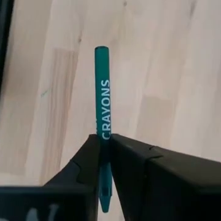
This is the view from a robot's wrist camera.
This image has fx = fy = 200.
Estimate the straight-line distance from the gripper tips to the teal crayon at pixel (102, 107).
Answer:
About 2.3 cm
